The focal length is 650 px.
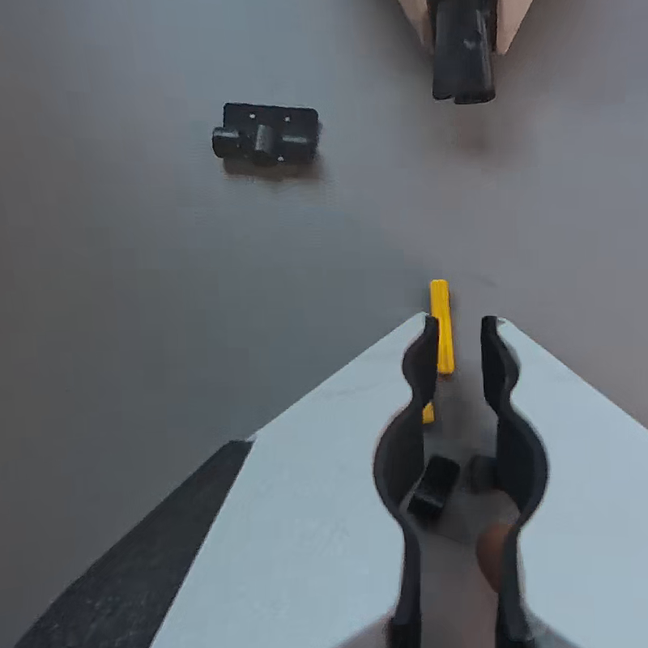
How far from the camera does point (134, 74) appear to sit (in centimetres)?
19.2

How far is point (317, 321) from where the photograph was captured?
0.552 ft

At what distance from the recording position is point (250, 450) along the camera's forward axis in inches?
3.84

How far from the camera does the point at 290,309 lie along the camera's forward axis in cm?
17.1

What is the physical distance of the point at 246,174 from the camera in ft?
0.592

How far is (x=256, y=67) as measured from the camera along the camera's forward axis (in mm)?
186

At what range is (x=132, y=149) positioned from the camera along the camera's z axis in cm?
18.8
